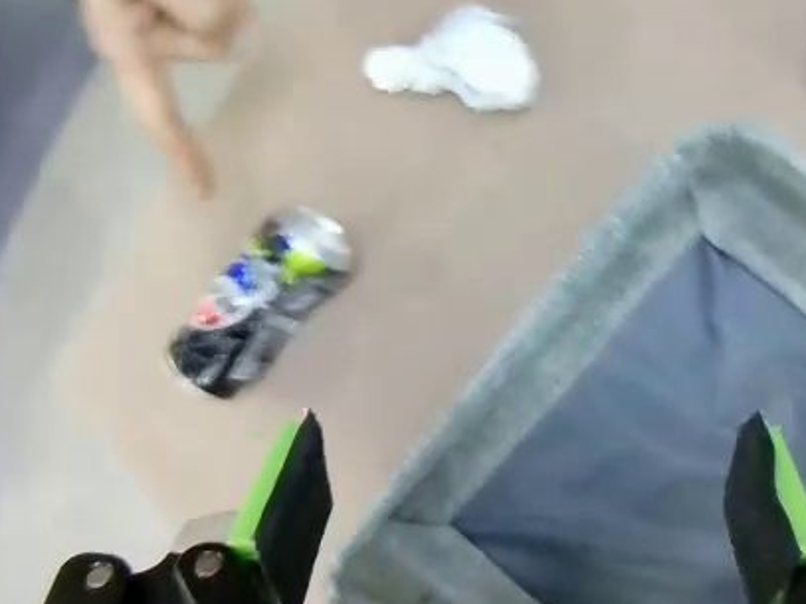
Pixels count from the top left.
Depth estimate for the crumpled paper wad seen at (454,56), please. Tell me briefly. It's about 0.36 m away.
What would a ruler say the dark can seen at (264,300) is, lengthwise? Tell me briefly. It's about 0.12 m long.
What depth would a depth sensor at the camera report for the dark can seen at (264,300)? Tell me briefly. 0.37 m, roughly.
